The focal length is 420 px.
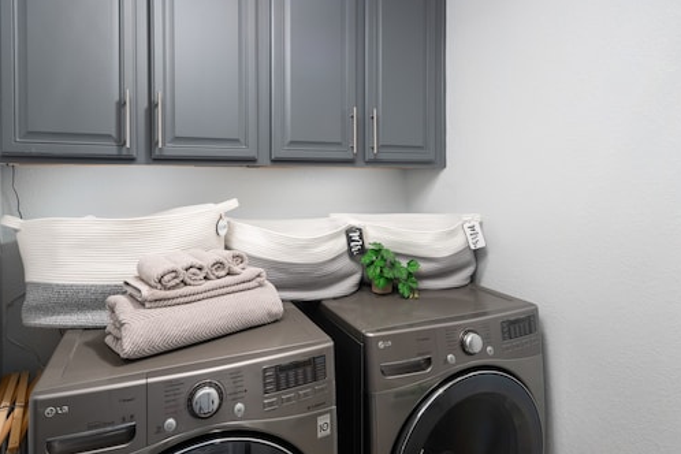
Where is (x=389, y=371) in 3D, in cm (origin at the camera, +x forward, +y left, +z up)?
(113, -13, -40)

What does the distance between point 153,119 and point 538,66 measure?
1.32 meters

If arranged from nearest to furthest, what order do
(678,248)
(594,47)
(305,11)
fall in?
1. (678,248)
2. (594,47)
3. (305,11)

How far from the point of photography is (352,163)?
5.63 feet

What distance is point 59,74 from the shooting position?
128 cm

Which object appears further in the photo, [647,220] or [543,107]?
[543,107]

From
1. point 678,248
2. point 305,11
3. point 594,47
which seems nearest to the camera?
point 678,248

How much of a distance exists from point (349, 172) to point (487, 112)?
70 centimetres

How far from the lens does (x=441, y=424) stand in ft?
3.92

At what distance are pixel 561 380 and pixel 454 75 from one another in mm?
1285

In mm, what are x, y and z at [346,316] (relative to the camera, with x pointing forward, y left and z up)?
(1300, -20, -282)

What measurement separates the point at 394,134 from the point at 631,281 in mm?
1014

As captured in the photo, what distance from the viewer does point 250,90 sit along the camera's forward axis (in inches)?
60.0

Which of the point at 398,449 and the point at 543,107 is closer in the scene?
the point at 398,449

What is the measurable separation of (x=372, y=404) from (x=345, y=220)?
0.67 metres

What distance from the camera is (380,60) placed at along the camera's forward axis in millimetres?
1728

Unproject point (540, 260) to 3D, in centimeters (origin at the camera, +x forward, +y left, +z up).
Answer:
(145, -71, -12)

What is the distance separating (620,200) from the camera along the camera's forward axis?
1.19 m

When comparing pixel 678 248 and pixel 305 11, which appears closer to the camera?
pixel 678 248

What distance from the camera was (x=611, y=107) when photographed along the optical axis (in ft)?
3.96

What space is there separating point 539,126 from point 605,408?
0.93 meters

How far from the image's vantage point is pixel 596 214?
1.26 metres

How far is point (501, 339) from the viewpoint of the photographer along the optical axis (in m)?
1.28
